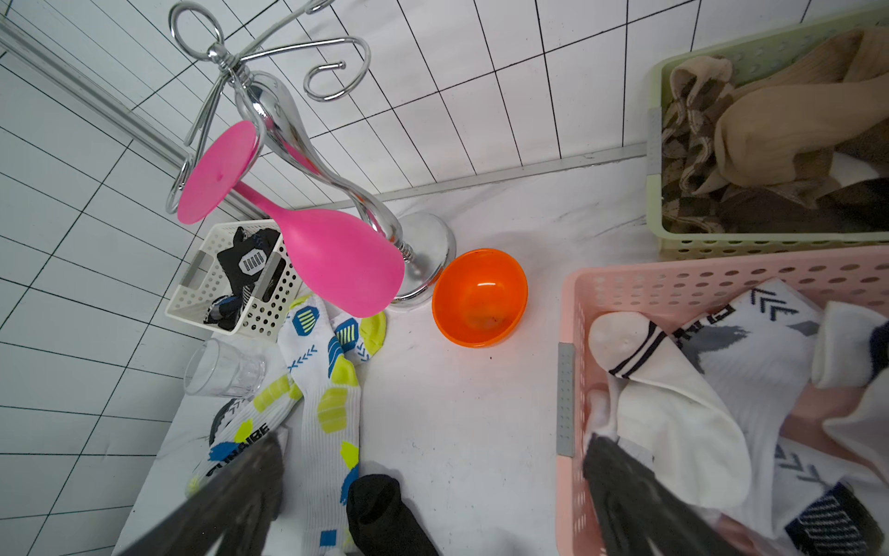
### Up or down in the image: which way must the orange bowl at (479, 298) move to reach the black sock at (384, 527)?
down

### Give the sideways direction in the photo in which the black sock at (384, 527) must be moved to align with the gripper.
right

### Along the gripper's pointing axis, does a displacement of 30 inches leave the fingertips short of the plane level with the orange bowl at (479, 298)? (Y/N)
N

### Would the orange bowl at (479, 298) be described as being to the right of the gripper? (Y/N)
Y

